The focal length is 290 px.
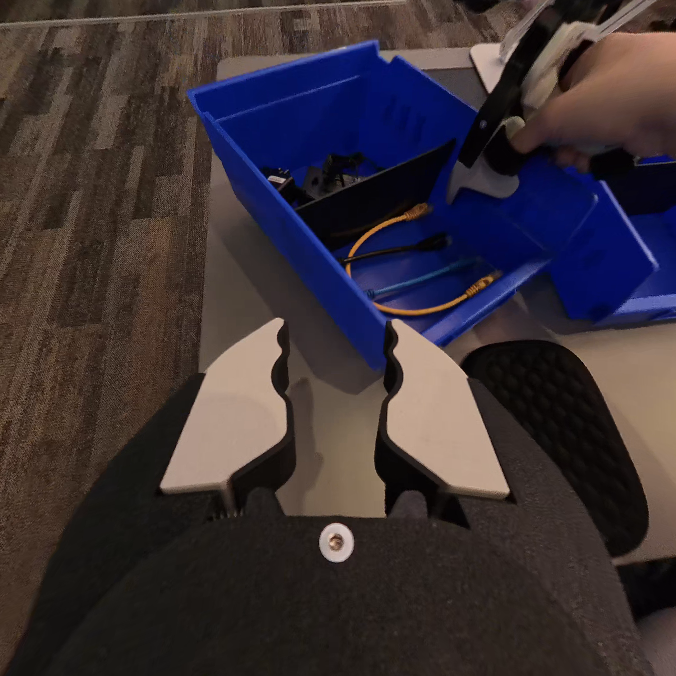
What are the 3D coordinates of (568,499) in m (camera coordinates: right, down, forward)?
(0.048, 0.034, 0.060)

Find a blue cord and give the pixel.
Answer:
[416,282]

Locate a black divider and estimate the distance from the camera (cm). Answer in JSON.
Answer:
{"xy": [375, 196], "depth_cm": 28.6}

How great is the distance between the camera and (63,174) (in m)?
1.423

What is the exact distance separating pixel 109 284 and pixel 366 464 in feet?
4.465

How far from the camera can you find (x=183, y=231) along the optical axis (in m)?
1.285

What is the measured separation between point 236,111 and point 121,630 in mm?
358

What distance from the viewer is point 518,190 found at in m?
0.265

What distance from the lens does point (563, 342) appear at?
1.015 ft

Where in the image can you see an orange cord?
(406, 312)

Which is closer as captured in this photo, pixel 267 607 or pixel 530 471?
pixel 267 607

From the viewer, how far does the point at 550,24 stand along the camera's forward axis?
185mm

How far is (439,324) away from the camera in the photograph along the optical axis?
8.99 inches

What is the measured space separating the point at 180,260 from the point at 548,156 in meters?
1.302

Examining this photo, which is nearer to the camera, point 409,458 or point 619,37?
point 409,458

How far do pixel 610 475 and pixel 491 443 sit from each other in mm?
272

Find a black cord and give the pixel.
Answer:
(398, 250)

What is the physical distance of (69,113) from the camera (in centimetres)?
160.1

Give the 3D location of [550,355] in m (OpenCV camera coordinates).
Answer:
(0.209, 0.018, 0.282)

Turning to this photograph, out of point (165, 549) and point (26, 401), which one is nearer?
point (165, 549)

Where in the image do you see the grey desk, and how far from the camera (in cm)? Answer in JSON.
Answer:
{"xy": [249, 293], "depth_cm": 32.6}

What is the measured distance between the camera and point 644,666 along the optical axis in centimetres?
4.0
